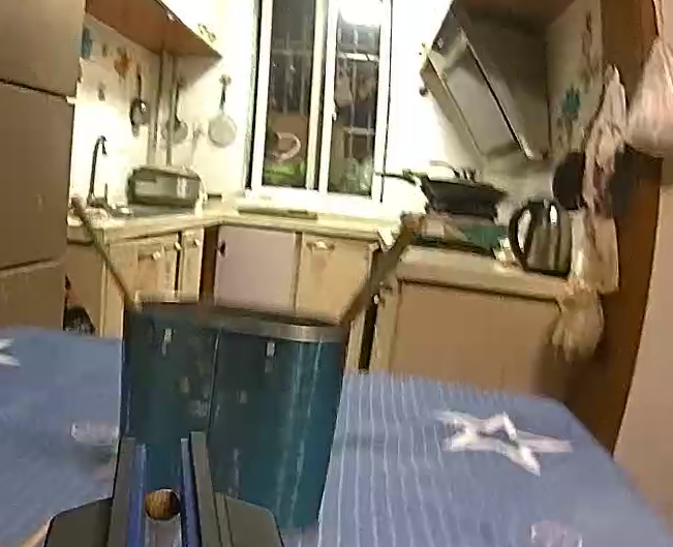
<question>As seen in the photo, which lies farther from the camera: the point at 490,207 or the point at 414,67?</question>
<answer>point at 414,67</answer>
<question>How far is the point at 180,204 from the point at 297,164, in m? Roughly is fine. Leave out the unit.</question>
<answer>0.8</answer>
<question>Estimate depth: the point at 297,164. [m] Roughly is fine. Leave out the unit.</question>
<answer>3.7</answer>
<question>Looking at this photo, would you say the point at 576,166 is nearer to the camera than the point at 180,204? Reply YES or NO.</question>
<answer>YES</answer>
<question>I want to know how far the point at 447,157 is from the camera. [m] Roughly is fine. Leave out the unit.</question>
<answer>3.5</answer>
